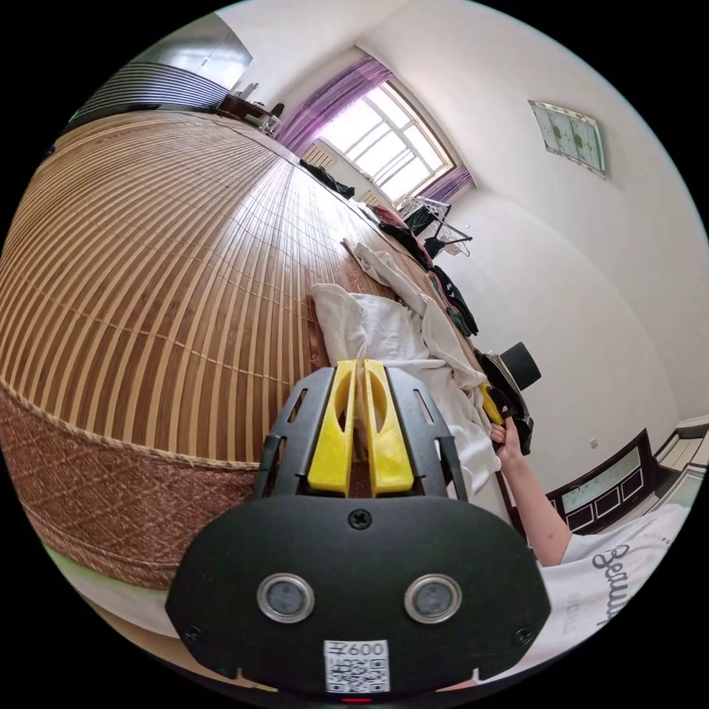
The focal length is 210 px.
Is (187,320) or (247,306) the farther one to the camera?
(247,306)

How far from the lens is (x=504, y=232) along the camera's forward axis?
2.844m

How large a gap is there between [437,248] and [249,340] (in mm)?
3613

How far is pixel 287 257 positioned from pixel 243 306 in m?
0.148

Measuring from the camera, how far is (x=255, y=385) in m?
0.162

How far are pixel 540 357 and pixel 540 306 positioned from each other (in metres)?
0.786

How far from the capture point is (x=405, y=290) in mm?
494

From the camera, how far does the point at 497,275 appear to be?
9.669ft

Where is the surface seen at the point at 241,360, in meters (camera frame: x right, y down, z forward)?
(-0.100, -0.002, 0.163)

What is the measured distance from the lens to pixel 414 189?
142.31 inches

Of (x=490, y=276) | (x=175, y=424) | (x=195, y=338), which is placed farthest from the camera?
(x=490, y=276)

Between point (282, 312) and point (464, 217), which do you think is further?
point (464, 217)

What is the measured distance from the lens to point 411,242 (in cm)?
145.0

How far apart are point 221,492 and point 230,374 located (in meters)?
0.090

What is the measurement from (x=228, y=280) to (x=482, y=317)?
12.234ft

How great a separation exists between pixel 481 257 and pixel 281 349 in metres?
4.274

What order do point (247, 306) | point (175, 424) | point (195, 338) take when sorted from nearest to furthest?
point (175, 424) < point (195, 338) < point (247, 306)

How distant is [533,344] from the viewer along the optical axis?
2.421 meters

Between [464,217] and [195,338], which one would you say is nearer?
[195,338]

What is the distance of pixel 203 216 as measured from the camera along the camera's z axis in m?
0.193

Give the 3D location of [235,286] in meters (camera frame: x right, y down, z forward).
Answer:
(-0.132, -0.082, 0.194)

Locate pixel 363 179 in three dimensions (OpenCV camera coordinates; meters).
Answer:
(0.104, -3.701, 3.280)

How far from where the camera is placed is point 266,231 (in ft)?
0.945
